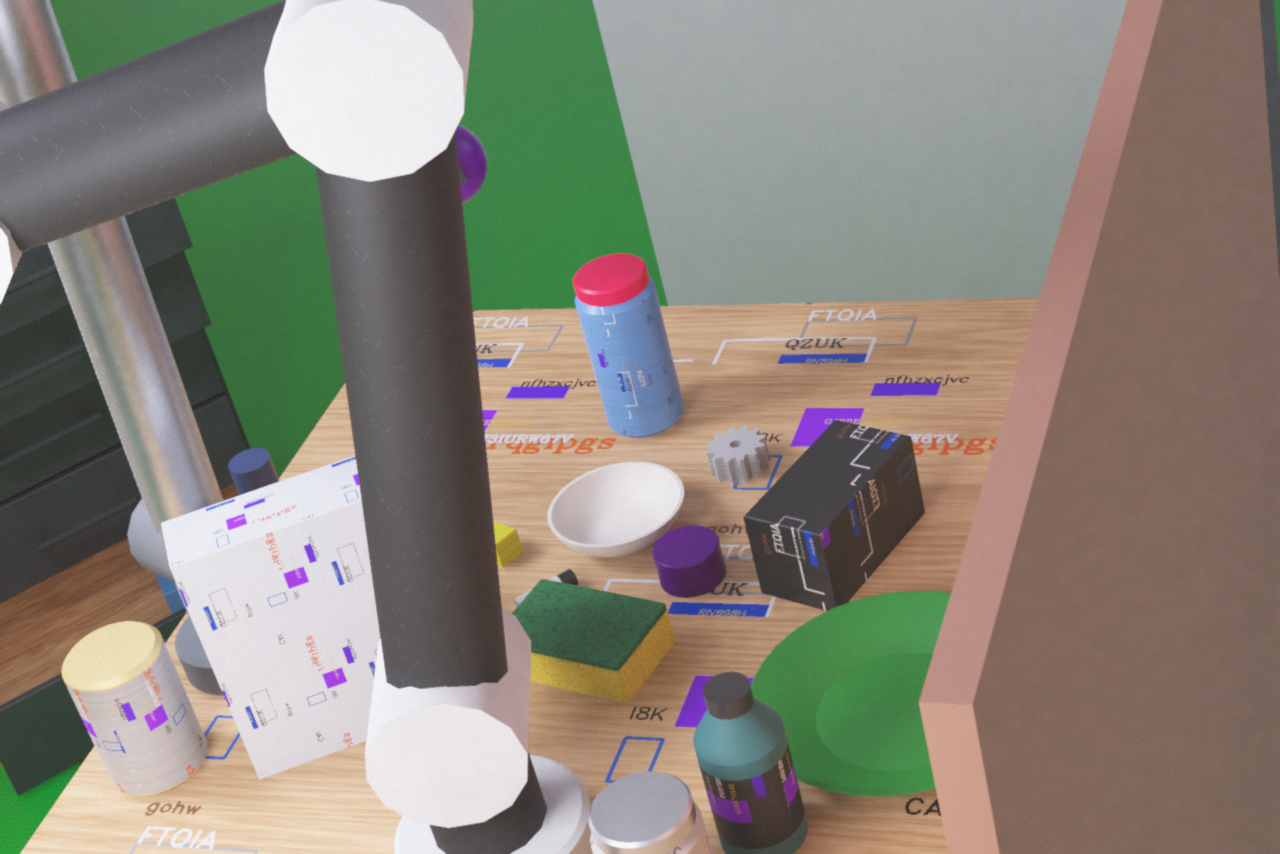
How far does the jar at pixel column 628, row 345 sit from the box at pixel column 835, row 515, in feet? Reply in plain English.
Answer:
Just about 1.0 feet.
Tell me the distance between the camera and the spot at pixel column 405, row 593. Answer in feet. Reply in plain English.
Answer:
Around 4.4 feet.
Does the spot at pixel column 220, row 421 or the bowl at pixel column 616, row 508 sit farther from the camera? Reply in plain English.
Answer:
The spot at pixel column 220, row 421 is farther.
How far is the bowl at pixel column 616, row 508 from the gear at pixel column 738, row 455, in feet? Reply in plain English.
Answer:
That's roughly 0.3 feet.
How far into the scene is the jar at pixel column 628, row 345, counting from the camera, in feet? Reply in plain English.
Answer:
6.0 feet.
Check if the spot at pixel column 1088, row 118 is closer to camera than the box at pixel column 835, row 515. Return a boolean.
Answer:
false
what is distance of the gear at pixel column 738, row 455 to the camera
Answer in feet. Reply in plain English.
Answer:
Looks like 5.9 feet.
